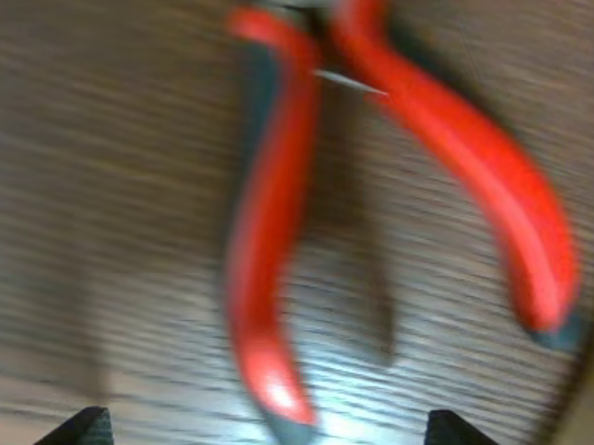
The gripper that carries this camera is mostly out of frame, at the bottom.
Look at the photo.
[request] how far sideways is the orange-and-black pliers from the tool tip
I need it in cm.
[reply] My estimate is 3.5 cm right.
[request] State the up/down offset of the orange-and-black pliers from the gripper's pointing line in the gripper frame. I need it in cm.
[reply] Go 5.4 cm up.
